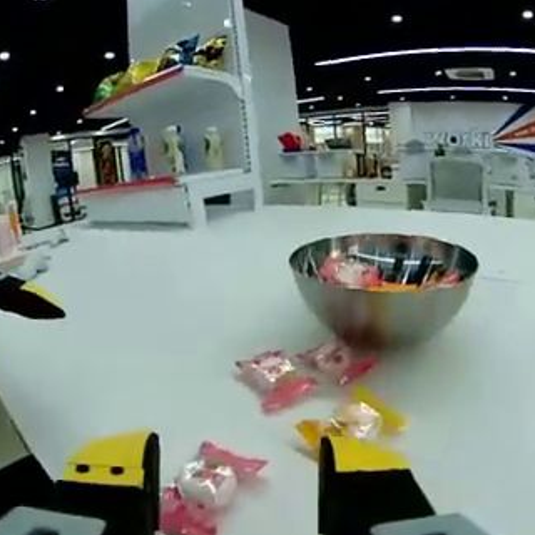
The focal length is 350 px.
measured depth of the pink packet at pixel (270, 373):
29.1 centimeters.
measured depth of the bowl at pixel (415, 278):
35.9 centimeters.
gripper opening for the pink packet at pixel (270, 373):
4.1 centimeters.
